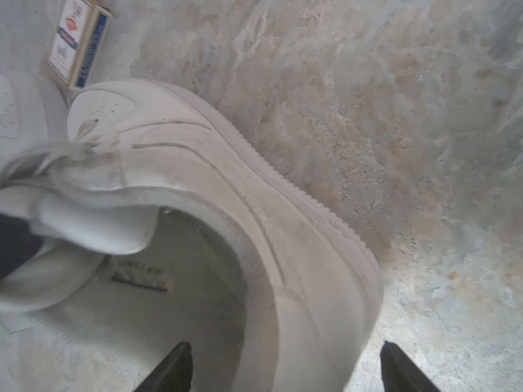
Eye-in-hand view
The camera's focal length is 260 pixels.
The forward offset of the card box located at (78,45) from the gripper's fingertips along the gripper's pointing direction is 25 cm.
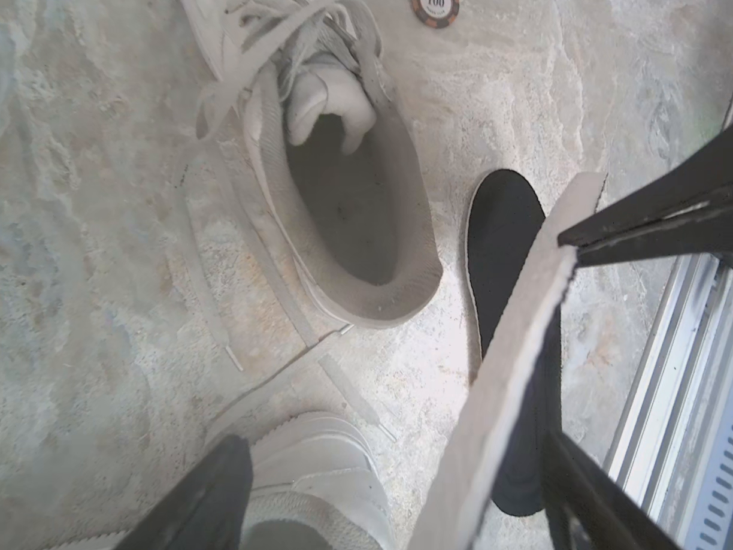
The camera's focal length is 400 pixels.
The forward offset of the poker chip from the gripper's fingertips along the gripper's pointing direction is 29 cm.
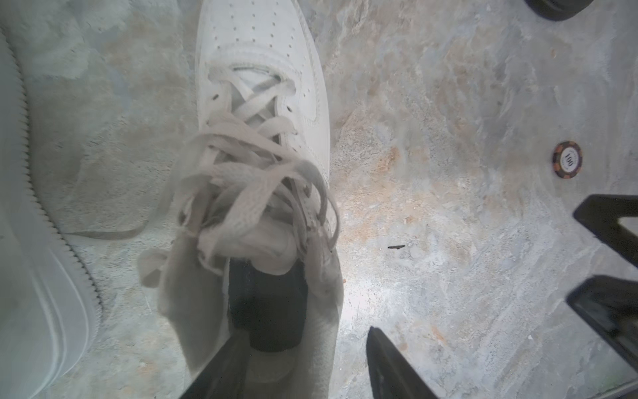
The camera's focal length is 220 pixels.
The forward offset of the shoe located at (263,68) from the gripper's fingertips along the gripper's pointing direction is 10 cm.
